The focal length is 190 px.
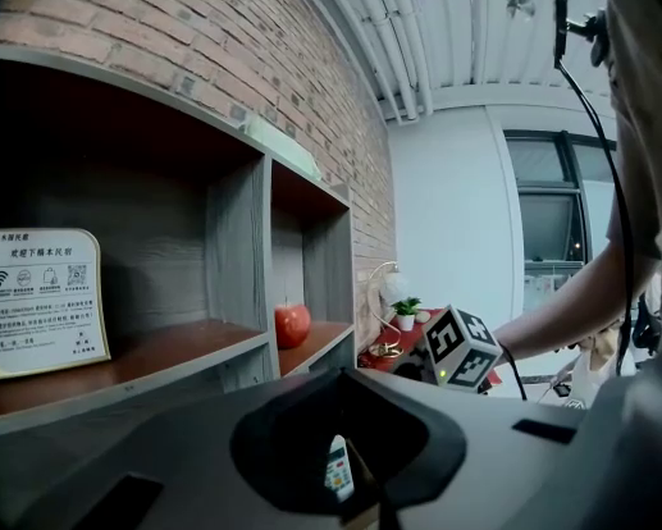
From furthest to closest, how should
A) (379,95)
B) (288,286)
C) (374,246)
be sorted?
(379,95) > (374,246) > (288,286)

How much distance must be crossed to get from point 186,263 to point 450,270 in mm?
1798

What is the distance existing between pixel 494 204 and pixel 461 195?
306 millimetres

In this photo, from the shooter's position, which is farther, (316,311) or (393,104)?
(393,104)

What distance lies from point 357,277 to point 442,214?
48.79 inches

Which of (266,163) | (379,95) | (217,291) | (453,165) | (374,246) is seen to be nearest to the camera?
(266,163)

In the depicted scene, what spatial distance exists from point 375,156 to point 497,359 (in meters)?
1.36

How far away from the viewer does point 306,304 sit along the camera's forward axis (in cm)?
48.5

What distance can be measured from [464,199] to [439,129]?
75.4 centimetres

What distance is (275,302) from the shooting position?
15.68 inches

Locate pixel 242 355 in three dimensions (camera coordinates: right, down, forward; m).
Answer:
(-0.115, 0.116, 0.224)

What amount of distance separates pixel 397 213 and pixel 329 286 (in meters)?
1.54

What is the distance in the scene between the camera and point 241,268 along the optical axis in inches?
8.65

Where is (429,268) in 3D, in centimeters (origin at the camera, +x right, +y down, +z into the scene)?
(88.4, 2.4, 161.8)

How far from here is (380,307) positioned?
3.956 ft

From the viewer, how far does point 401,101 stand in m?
1.60

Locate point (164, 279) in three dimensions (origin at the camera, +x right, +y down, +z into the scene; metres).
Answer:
(-0.219, 0.017, 0.210)

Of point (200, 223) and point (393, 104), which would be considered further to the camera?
point (393, 104)

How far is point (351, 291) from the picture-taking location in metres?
0.43

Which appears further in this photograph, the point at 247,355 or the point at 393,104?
the point at 393,104

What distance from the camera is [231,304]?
0.760 ft

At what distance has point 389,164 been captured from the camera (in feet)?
5.54

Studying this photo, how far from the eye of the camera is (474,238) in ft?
4.70
